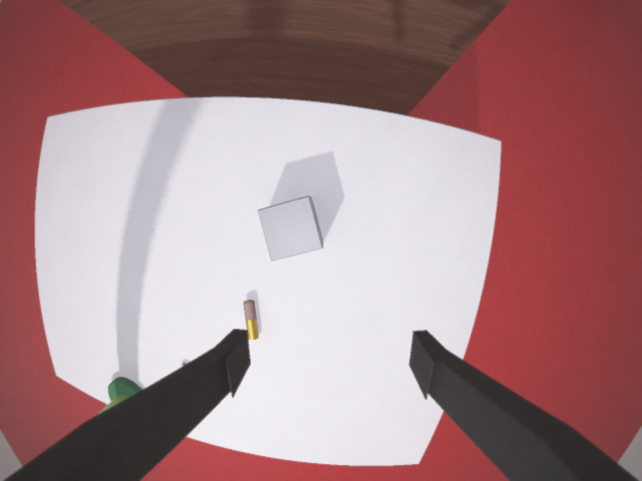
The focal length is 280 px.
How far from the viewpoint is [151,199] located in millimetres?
326

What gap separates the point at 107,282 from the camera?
340 millimetres

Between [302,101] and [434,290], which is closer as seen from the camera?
[302,101]

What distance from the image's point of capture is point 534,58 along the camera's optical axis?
3.006 ft

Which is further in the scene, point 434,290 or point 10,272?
point 10,272

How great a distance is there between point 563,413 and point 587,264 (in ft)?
3.55

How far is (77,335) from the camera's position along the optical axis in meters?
0.35

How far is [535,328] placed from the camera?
1064 millimetres

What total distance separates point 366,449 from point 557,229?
1.30m

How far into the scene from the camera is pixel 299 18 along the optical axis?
0.41 meters

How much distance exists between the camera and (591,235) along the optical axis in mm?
1007

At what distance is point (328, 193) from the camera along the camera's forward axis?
0.32 m

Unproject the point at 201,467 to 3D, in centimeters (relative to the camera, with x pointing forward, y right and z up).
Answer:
(119.7, -72.8, -137.9)

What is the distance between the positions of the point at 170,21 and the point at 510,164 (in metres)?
1.28

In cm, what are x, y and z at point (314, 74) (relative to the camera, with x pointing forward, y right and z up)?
(66.1, -1.7, 44.5)

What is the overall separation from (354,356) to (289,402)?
0.395 ft

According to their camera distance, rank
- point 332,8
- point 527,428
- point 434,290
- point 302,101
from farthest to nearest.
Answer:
point 332,8, point 434,290, point 302,101, point 527,428
